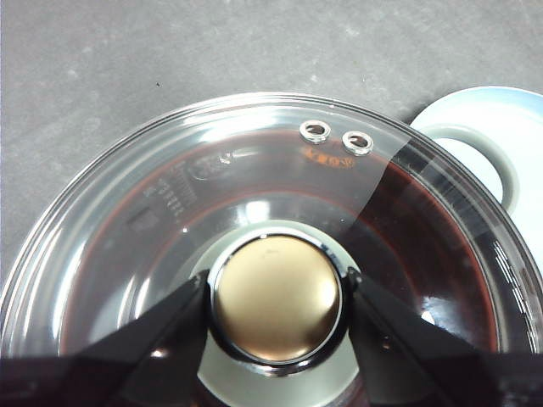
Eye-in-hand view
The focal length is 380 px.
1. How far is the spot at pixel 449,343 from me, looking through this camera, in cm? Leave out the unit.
8.2
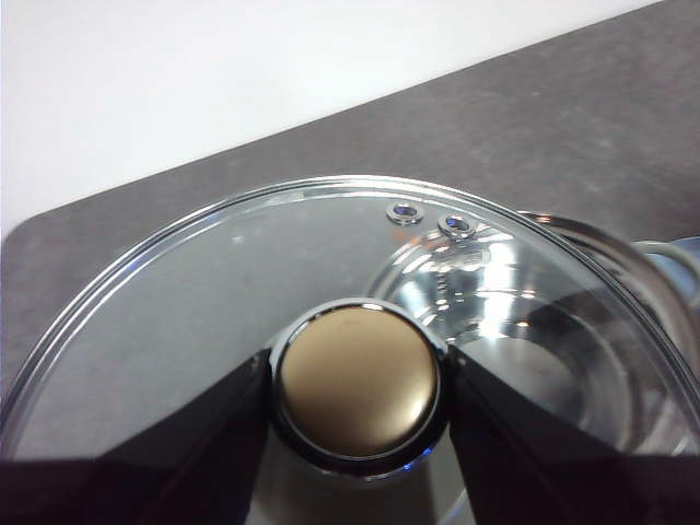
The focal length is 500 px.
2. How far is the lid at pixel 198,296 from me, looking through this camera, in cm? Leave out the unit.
17.2
